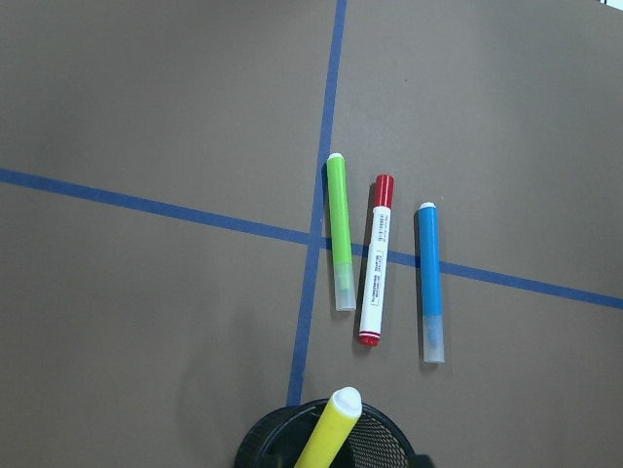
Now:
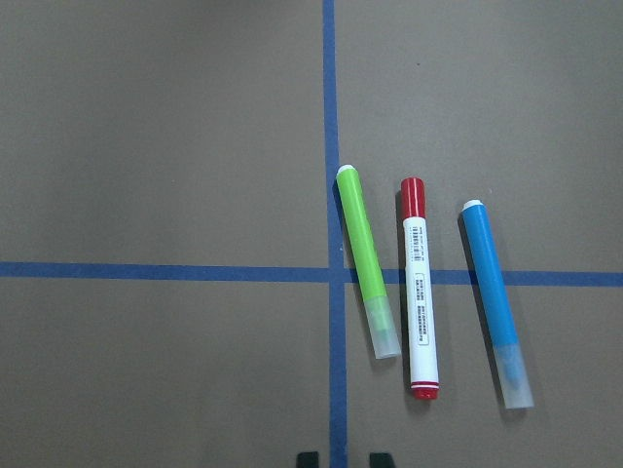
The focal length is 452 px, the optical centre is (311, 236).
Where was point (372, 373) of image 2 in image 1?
[331, 320]
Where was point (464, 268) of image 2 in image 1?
[412, 253]
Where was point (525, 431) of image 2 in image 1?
[434, 379]
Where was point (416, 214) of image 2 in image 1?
[384, 204]
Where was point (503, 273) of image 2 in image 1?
[440, 263]
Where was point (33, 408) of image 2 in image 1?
[48, 304]
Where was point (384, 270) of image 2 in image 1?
[353, 243]
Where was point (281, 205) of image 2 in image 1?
[278, 174]
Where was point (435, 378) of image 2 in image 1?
[378, 331]
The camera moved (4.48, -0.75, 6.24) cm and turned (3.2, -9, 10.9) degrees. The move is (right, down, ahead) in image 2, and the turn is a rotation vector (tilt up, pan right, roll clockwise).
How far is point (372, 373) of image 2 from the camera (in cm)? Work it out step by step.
Match in image 1: (331, 320)
Lens distortion: small
With the camera's turn undone = (331, 320) rotated by (-3.2, 9, -10.9) degrees = (422, 336)
Shift in x = 422 - 372 = 50 px
Pixels from centre = 422 - 311 = 111 px
Depth = (focal length * move right - pixels from centre * move ahead) / shift = (452 * 4.48 - 111 * 6.24) / 50 = (2024.96 - 692.64) / 50 = 1332.32 / 50 = 26.6 cm
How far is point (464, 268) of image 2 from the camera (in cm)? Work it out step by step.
Match in image 1: (412, 253)
Lens distortion: small
With the camera's turn undone = (412, 253) rotated by (-3.2, 9, -10.9) degrees = (494, 252)
Shift in x = 494 - 464 = 30 px
Pixels from centre = 494 - 311 = 183 px
Depth = (focal length * move right - pixels from centre * move ahead) / shift = (452 * 4.48 - 183 * 6.24) / 30 = (2024.96 - 1141.92) / 30 = 883.04 / 30 = 29.4 cm
